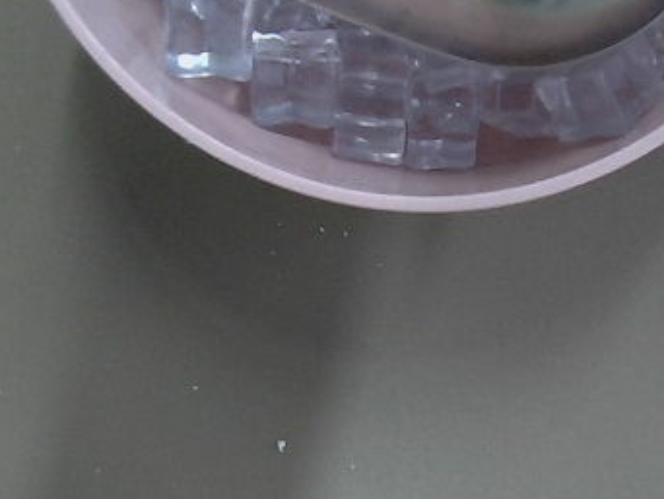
Could you tell me how far apart the spot at 544,22 and the spot at 519,478 really are? 6.2 inches
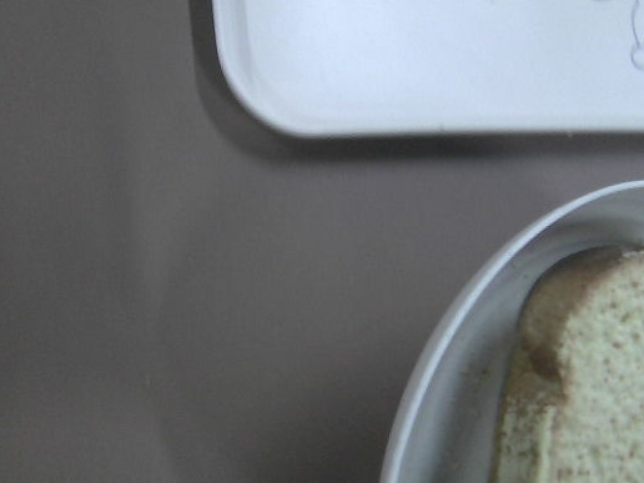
Could you tell me how far apart the spot at 577,48 and the spot at 570,401 really are? 8.2 inches
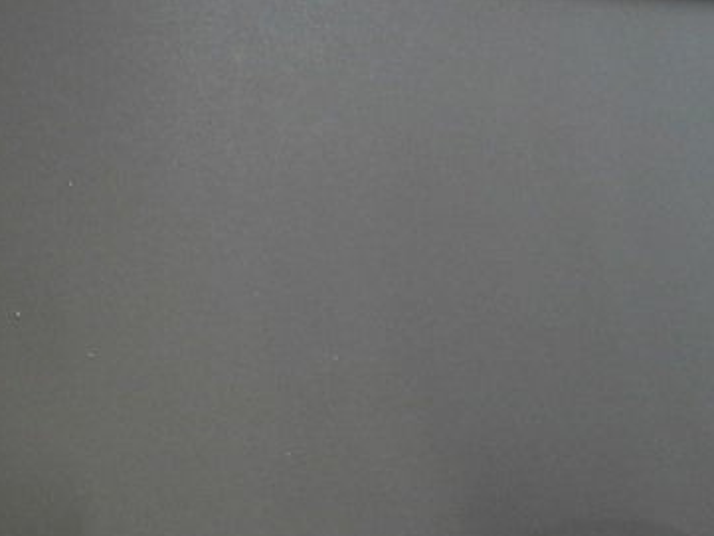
Could you tell me how far apart the spot at 568,242 and the spot at 691,89 really are? 3.6 inches
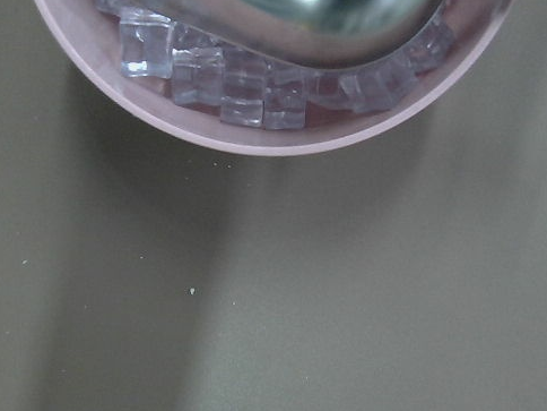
Could you tell me how far apart the spot at 206,348 and the spot at 102,31 really are? 7.0 inches
